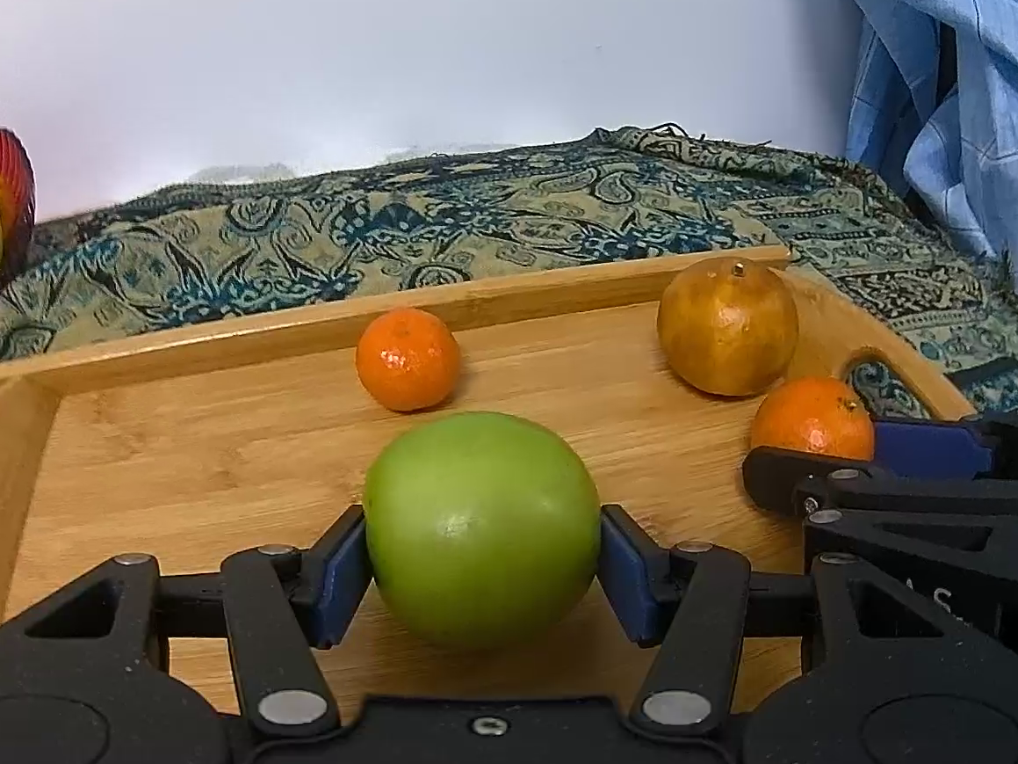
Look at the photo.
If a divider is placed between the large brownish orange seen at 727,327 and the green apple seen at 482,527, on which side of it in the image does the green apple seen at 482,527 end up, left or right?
left
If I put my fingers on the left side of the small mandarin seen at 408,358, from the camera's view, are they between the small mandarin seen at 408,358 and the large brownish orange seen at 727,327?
no
